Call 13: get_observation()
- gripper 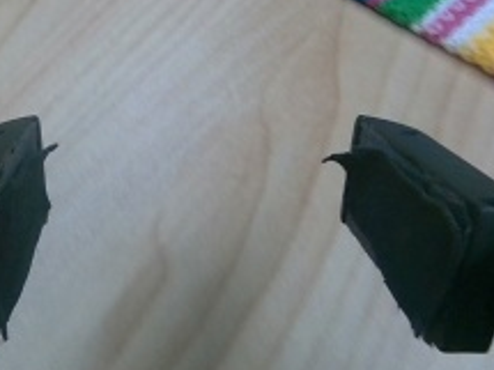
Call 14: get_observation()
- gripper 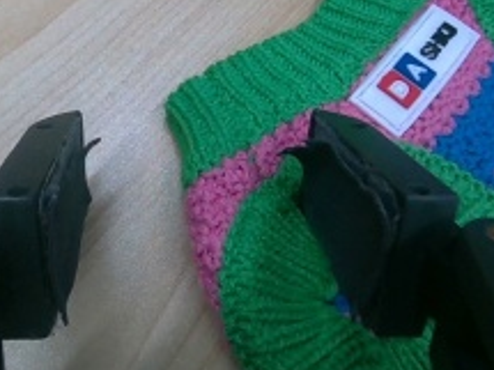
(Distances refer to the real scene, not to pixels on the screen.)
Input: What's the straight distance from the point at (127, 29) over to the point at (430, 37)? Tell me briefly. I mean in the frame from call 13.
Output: Around 4.1 inches.
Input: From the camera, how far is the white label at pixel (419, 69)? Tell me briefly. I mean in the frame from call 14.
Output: Maybe 4.9 inches.
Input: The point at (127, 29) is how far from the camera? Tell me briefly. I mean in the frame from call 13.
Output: About 6.7 inches.
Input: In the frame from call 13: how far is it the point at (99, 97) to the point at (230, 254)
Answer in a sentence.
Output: I get 2.6 inches.
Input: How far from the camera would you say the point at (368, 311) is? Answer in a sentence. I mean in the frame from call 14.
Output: It's about 3.2 inches away.
